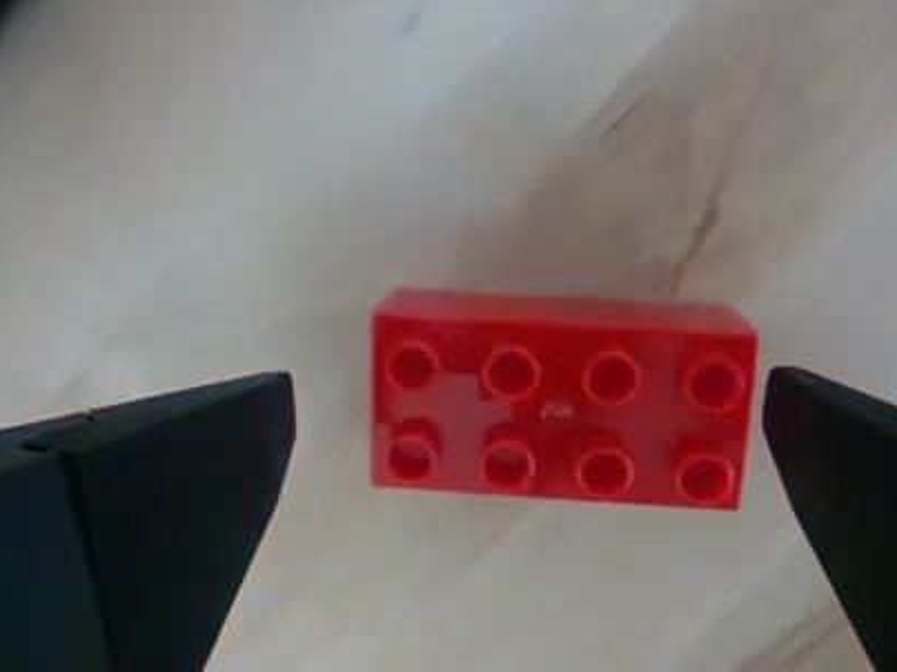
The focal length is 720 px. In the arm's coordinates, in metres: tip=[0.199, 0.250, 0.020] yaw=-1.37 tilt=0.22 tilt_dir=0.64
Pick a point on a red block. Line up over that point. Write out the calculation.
Red block: at (553, 397)
Spot straight below the gripper: (530, 397)
Error right in the picture ~ 0.004 m
Error up in the picture ~ 0.000 m
Picture right, in the arm's axes = (cos(yaw), sin(yaw)) = (cos(-1.37), sin(-1.37)) = (0.199, -0.980)
Picture up, in the arm's axes = (-sin(yaw), cos(yaw)) = (0.980, 0.199)
Move = error right * picture right + error up * picture up = 0.004 * (0.199, -0.980) + 0.000 * (0.980, 0.199) = (0.001, -0.004) m
New position = tip + move = (0.199, 0.250) + (0.001, -0.004) = (0.200, 0.246) m
Distance to move = sqrt(0.001**2 + (-0.004)**2) = 0.004 m
Already lined up (within 0.02 m)? 0.004 < 0.02, so yes
